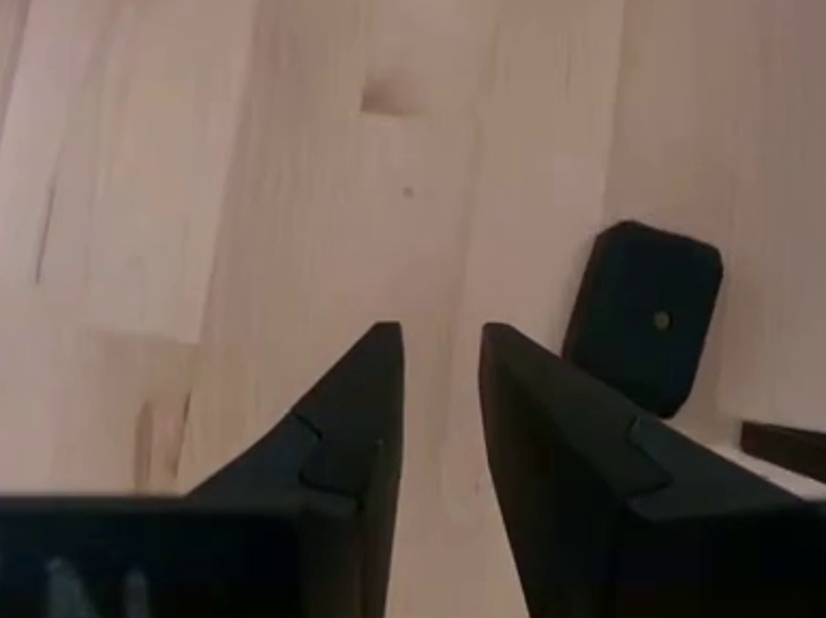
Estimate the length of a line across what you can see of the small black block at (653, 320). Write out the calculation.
Real size ~ 4.2 cm
Opposite edges: (579, 297), (704, 336)
Size in pixels = sqrt((704 - 579)**2 + (336 - 297)**2) = 131 px
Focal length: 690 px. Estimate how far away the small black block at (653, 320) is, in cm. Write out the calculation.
Depth = focal length * real size / size in pixels = 690 * 4.2 / 131 = 22.1 cm
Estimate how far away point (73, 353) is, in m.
0.261
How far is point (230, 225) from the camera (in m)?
0.264
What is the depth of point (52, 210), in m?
0.268
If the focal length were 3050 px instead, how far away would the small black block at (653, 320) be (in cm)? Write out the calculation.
Depth = focal length * real size / size in pixels = 3050 * 4.2 / 131 = 97.8 cm
